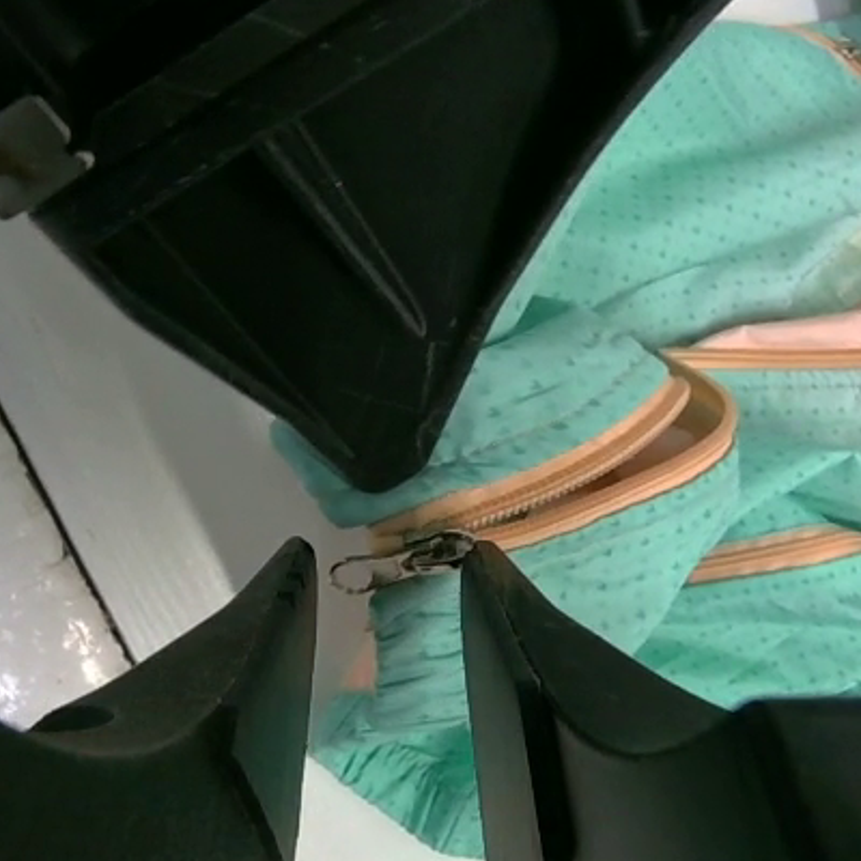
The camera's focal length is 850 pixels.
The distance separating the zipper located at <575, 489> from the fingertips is 39 mm.
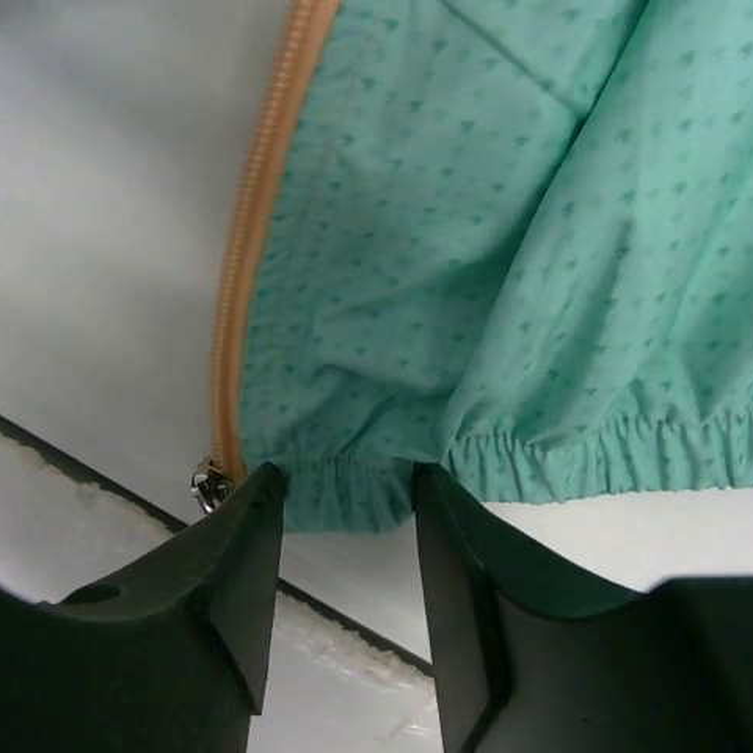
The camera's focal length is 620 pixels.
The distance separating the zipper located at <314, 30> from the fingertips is 95 mm.
